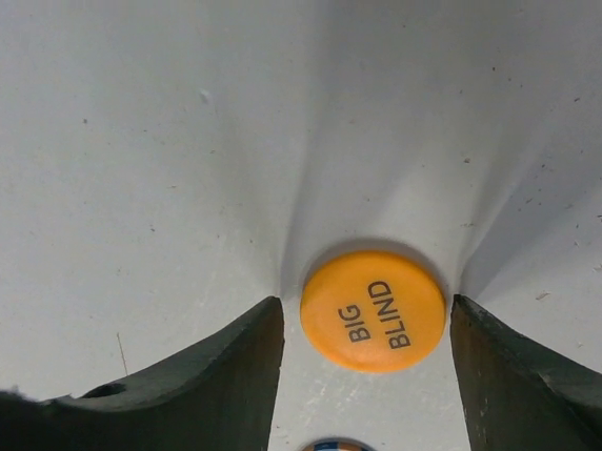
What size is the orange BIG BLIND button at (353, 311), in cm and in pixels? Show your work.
Actual size ≈ 4.7 cm
Edges: (300, 311), (445, 311)
Size in the image = 445 - 300 = 145 px
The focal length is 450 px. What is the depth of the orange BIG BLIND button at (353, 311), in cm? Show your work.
Depth = focal length * actual size / size in the image = 450 * 4.7 / 145 = 14.6 cm
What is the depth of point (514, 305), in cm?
14.9
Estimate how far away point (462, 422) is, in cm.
17.8
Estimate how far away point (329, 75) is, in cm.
11.7
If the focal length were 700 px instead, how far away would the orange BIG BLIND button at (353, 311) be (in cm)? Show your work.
Depth = focal length * actual size / size in the image = 700 * 4.7 / 145 = 22.7 cm
